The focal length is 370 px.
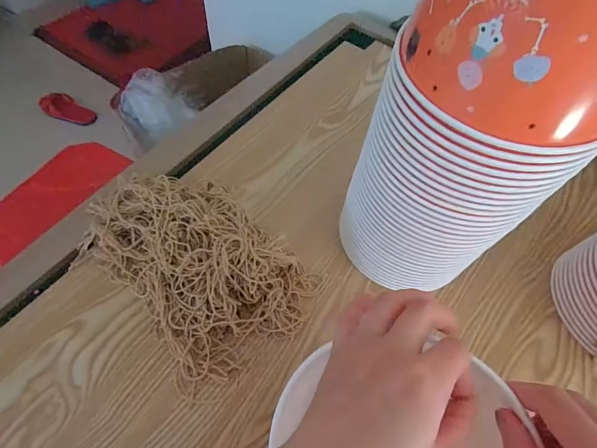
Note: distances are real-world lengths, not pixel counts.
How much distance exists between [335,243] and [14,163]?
120.2 centimetres

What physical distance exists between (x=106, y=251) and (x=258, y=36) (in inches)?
35.26

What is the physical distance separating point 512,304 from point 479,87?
31.8cm

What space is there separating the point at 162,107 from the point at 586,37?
814 millimetres

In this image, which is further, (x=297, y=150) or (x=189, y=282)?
(x=297, y=150)

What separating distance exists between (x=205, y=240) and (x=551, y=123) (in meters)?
0.315

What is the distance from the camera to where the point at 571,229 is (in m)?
0.493

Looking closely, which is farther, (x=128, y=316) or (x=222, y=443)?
(x=128, y=316)

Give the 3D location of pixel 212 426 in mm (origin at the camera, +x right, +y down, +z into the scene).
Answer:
(-83, 195, 355)

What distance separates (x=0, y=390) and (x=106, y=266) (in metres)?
0.147

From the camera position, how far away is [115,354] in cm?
38.1

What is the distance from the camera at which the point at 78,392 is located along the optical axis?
360 millimetres

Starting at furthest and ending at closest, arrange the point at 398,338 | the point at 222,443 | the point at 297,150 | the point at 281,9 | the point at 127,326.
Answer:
the point at 281,9 → the point at 297,150 → the point at 127,326 → the point at 222,443 → the point at 398,338

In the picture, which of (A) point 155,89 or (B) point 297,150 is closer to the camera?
(B) point 297,150

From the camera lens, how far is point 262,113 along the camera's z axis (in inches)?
22.58

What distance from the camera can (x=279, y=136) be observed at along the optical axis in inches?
21.51

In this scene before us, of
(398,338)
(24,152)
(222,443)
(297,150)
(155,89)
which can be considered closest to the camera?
(398,338)

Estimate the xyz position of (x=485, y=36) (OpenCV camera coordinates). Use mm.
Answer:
(98, -99, 193)

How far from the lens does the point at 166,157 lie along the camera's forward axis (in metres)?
0.521

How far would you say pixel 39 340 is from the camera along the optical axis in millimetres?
384

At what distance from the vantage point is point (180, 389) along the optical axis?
14.30 inches

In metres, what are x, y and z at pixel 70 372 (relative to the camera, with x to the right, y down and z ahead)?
(-0.229, 0.149, 0.369)

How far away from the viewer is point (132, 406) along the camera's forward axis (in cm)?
35.8
